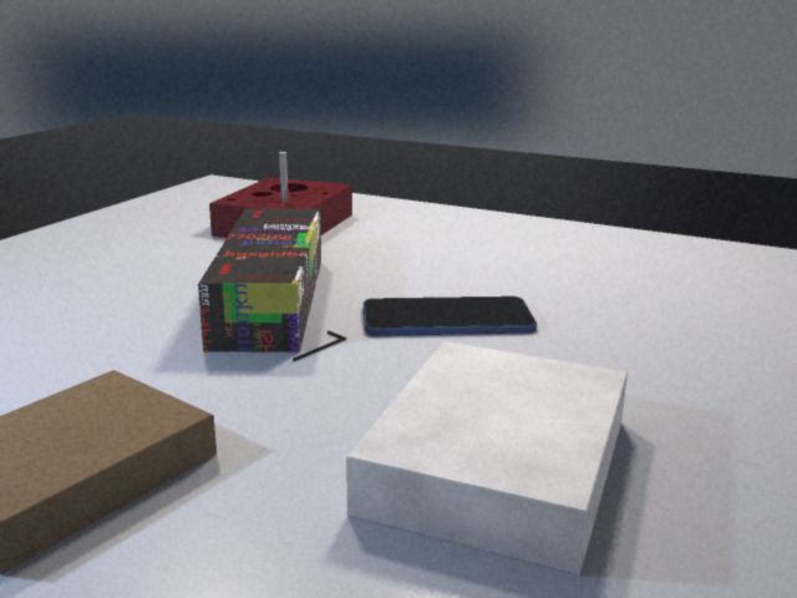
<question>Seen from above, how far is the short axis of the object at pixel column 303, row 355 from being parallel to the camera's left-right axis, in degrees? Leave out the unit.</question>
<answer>41</answer>
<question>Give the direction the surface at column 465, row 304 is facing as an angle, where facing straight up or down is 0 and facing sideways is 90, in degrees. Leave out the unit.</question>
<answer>0</answer>
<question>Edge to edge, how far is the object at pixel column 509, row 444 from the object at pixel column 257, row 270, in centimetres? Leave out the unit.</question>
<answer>13.6</answer>
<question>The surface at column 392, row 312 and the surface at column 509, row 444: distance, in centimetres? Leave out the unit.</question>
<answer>30.1</answer>
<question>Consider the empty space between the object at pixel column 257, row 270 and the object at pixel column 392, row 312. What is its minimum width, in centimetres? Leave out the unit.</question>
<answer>5.2</answer>
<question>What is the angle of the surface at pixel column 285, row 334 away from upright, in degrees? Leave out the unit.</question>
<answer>0</answer>
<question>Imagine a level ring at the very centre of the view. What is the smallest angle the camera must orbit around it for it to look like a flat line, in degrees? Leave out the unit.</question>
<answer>21</answer>
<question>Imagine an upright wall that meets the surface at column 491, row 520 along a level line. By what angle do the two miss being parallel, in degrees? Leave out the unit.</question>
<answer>0</answer>
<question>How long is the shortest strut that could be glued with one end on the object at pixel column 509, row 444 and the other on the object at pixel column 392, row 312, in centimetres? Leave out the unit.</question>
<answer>10.4</answer>
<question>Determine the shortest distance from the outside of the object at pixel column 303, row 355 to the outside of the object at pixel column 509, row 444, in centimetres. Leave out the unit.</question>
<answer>12.2</answer>
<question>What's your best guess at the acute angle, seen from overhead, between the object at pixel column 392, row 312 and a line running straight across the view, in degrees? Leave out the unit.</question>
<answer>4</answer>
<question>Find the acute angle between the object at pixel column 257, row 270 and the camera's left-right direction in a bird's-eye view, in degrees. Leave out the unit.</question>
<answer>89</answer>
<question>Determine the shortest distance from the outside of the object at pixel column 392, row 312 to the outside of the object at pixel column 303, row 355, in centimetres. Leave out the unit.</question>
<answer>2.1</answer>
